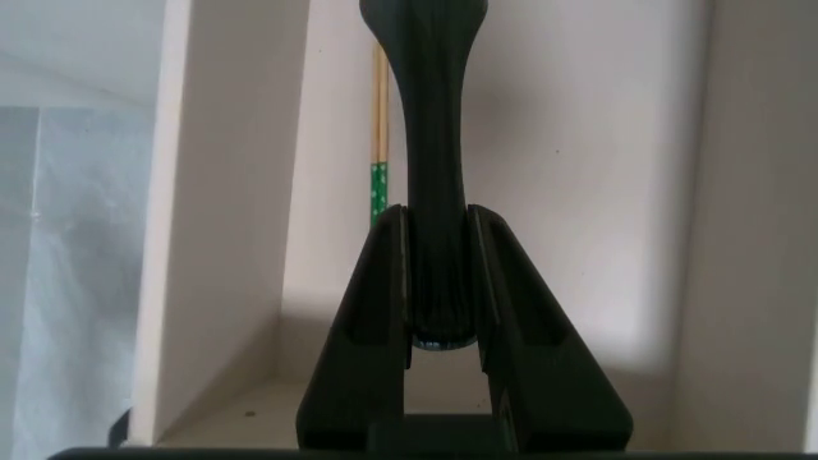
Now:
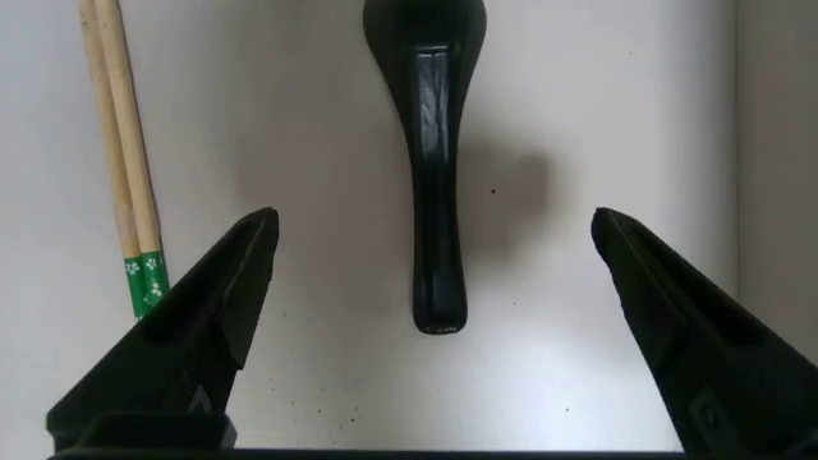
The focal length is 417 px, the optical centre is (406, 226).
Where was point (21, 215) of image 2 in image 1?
[330, 139]
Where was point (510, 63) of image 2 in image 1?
[575, 90]
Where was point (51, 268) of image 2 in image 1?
[338, 165]
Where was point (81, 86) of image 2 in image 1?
[368, 83]
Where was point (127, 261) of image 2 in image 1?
[372, 165]
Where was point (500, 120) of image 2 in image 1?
[566, 118]
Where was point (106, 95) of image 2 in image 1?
[378, 88]
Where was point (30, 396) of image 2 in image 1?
[316, 224]
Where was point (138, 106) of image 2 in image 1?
[390, 95]
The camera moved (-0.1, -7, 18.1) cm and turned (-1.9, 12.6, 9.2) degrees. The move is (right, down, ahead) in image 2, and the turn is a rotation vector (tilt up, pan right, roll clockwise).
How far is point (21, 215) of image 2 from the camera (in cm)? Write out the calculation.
Same point in image 1: (330, 139)
Lens distortion: small
With the camera's turn undone = (330, 139) rotated by (1.9, -12.6, -9.2) degrees = (213, 140)
Disparity in x = 213 - 21 = 192 px
Pixels from centre = 213 - 406 = -193 px
Depth = (focal length * move right - pixels from centre * move ahead) / disparity = (417 * (-0.1) - (-193) * 18.1) / 192 = (-41.7 - (-3493.3)) / 192 = 3451.6 / 192 = 18.0 cm
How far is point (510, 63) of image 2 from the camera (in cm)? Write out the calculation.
Same point in image 1: (575, 90)
Lens distortion: small
With the camera's turn undone = (575, 90) rotated by (1.9, -12.6, -9.2) degrees = (454, 65)
Disparity in x = 454 - 510 = -56 px
Pixels from centre = 454 - 406 = 48 px
Depth = (focal length * move right - pixels from centre * move ahead) / disparity = (417 * (-0.1) - 48 * 18.1) / (-56) = (-41.7 - 868.8) / (-56) = -910.5 / (-56) = 16.3 cm
